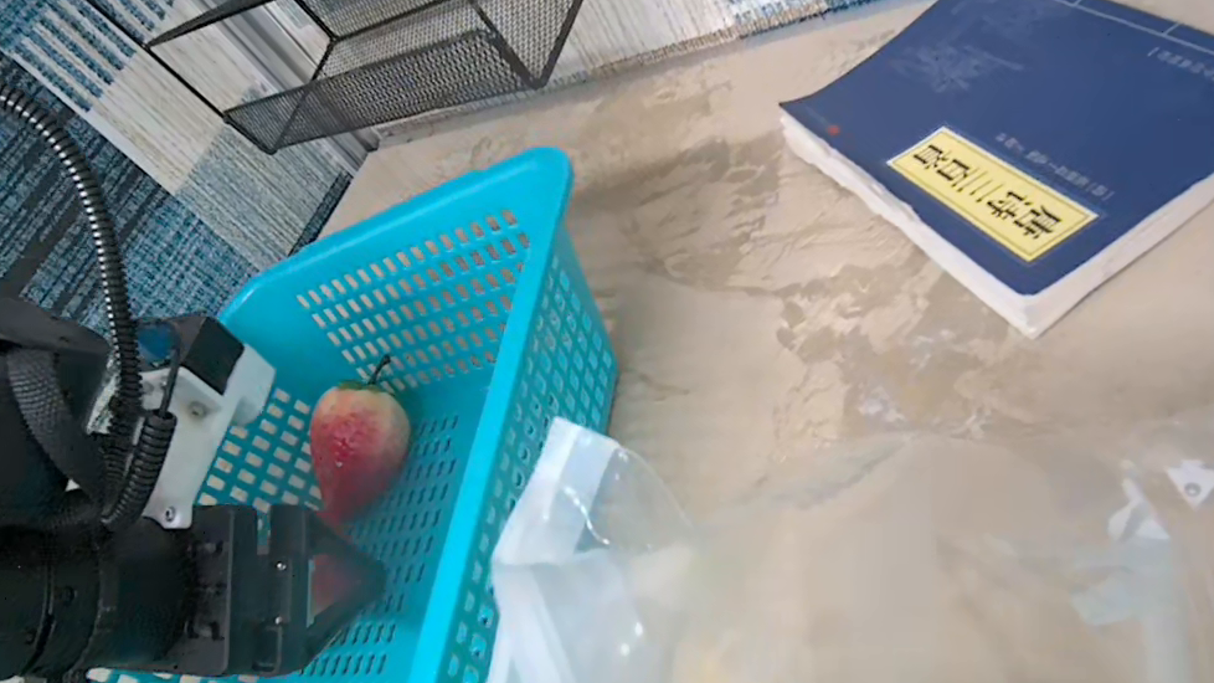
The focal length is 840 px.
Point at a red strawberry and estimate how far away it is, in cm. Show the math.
Position in the image: (361, 422)
Endpoints: (314, 459), (409, 446)
Apparent size = sqrt((409 - 314)^2 + (459 - 446)^2) = 96 px
Real size ≈ 5.3 cm
Depth = focal length * real size / apparent size = 840 * 5.3 / 96 = 46.4 cm
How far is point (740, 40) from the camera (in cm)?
55.3
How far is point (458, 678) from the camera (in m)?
0.272
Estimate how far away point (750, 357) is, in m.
0.393
